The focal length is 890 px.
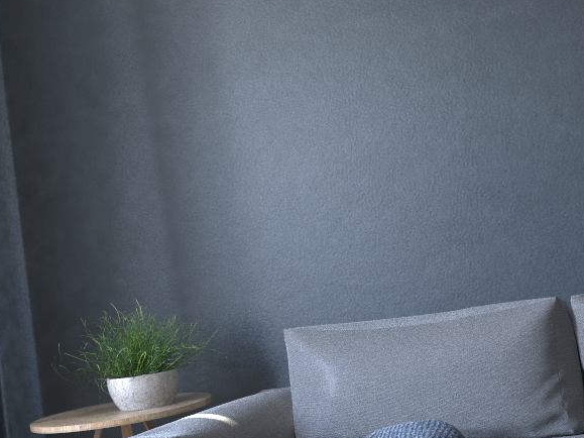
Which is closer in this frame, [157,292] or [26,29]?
[157,292]

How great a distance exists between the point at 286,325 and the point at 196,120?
0.83m

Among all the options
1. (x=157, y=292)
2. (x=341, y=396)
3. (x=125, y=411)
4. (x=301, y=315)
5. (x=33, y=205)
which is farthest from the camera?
(x=33, y=205)

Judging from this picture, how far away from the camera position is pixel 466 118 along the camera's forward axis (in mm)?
2921

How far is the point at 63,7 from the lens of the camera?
140 inches

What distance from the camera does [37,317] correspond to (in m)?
3.57

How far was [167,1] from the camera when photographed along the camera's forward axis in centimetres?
337

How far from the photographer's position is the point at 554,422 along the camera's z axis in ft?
8.10

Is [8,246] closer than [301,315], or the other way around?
[301,315]

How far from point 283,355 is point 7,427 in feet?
4.16

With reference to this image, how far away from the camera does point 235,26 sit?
10.7 feet

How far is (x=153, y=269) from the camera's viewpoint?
11.0 ft

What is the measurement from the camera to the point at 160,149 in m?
3.37

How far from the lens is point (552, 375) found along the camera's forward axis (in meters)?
2.49

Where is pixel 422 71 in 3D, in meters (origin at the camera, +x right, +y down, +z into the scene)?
(0.43, -0.49, 2.98)

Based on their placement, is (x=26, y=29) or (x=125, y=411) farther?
(x=26, y=29)

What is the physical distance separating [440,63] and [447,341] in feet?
3.12

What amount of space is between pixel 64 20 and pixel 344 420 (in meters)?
1.97

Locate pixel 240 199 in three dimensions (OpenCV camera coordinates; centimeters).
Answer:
(-19, -7, 323)

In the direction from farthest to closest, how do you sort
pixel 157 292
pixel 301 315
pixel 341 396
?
pixel 157 292
pixel 301 315
pixel 341 396

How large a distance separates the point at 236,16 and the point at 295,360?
1.29m

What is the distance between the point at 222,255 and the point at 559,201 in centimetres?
119

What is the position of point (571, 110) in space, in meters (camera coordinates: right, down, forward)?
(0.87, -0.34, 2.79)
